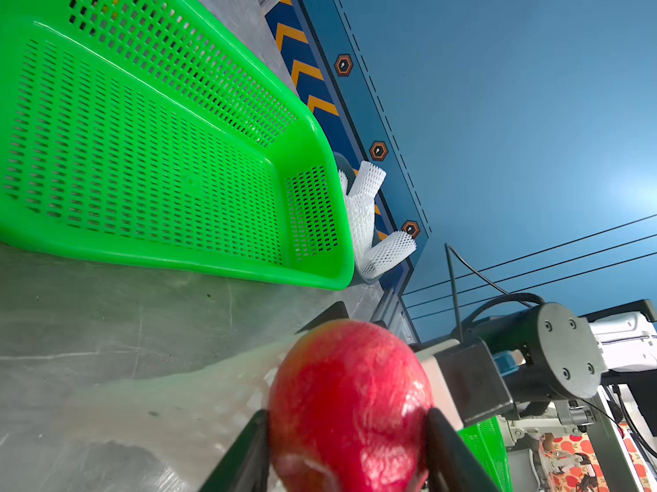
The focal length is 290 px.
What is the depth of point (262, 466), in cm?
8.3
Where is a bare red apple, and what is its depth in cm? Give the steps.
Pixel: (351, 391)
Endpoints: (269, 422), (424, 422)
Span in the image = 424 - 269 = 155 px
Actual span: about 4.7 cm
Distance = focal length * actual span / span in the image = 290 * 4.7 / 155 = 8.8 cm
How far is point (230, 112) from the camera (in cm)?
39.4
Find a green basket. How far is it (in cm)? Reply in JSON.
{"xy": [129, 145], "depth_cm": 28.8}
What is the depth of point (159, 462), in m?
0.233
